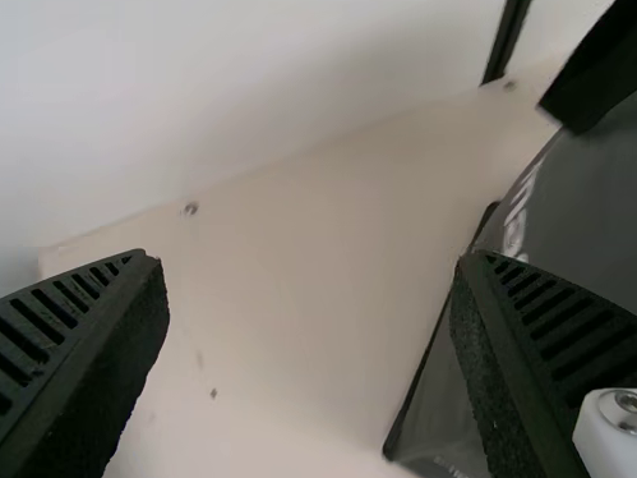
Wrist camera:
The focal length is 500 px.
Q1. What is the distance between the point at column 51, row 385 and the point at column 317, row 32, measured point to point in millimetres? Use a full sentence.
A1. Measured in 3D, the distance from the point at column 51, row 385 to the point at column 317, row 32 is 442 mm.

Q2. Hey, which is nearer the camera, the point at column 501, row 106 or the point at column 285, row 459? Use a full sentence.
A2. Between the point at column 501, row 106 and the point at column 285, row 459, the one that comes first in depth is the point at column 285, row 459.

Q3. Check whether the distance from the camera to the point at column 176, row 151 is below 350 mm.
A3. No.

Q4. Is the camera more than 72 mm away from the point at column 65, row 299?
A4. Yes.

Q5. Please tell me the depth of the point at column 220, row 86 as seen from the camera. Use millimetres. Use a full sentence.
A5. The point at column 220, row 86 sits 470 mm from the camera.

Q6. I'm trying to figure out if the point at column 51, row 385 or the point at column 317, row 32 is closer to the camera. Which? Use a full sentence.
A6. Weighing the point at column 51, row 385 against the point at column 317, row 32 for camera distance, the nearer is the point at column 51, row 385.

